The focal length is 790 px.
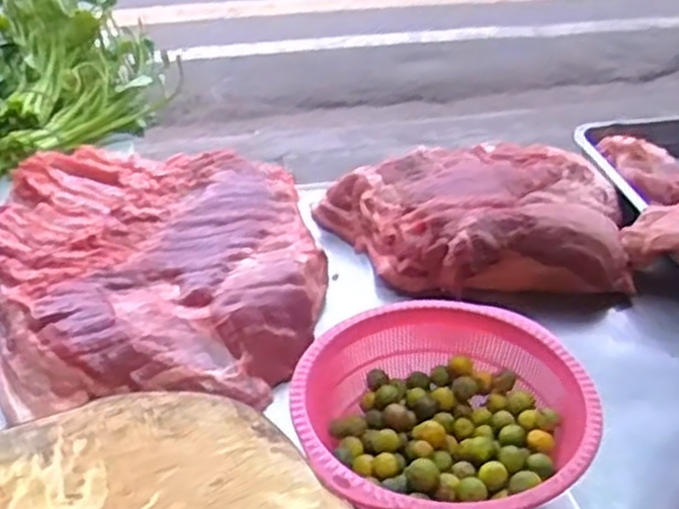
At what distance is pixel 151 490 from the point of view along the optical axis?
520mm

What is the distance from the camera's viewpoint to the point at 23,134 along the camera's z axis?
39.20 inches

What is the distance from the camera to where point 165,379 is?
2.265ft

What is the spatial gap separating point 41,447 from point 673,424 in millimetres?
535

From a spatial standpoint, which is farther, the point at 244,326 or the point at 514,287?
the point at 514,287

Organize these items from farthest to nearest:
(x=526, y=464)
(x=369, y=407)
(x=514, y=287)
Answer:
(x=514, y=287) → (x=369, y=407) → (x=526, y=464)

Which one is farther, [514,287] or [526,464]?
[514,287]

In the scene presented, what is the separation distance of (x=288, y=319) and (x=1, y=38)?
691mm

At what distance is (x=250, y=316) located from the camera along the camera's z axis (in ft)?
2.404

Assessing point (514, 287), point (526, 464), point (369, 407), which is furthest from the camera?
point (514, 287)

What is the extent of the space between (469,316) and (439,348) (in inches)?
1.74

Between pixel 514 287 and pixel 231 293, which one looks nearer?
pixel 231 293

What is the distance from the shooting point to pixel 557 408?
25.83 inches

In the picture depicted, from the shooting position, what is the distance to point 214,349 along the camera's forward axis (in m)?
0.724

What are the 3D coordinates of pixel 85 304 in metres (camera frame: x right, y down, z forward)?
(-0.236, 0.048, 0.730)

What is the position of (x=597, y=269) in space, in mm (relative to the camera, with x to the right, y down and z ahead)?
(276, 19, 847)

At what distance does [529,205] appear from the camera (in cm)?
88.6

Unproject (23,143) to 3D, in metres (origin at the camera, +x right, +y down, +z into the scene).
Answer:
(-0.389, -0.133, 0.990)

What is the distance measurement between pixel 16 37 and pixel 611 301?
0.866 m

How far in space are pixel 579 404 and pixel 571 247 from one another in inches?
10.28

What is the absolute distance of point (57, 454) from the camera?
53.7 cm

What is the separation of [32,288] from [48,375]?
0.105m

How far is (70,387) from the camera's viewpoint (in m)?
0.673
